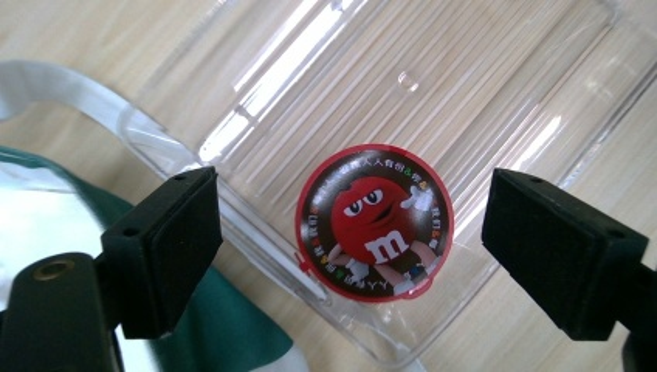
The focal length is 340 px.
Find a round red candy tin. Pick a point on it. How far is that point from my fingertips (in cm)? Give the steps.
Where the fingertips would meet: pixel (358, 192), depth ≈ 11.2 cm
Round red candy tin: pixel (375, 225), depth ≈ 13.2 cm
Ahead = object depth - fingertip depth = 13.2 - 11.2 = 2.0 cm
Right of the fingertips ≈ 0.9 cm
Down from the fingertips ≈ 1.3 cm
Straight-line distance = sqrt(ahead^2 + right^2 + down^2) = sqrt(2.0^2 + 0.9^2 + 1.3^2) = 2.5 cm
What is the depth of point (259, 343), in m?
0.17
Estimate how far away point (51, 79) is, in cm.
19.3
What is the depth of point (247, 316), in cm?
17.4
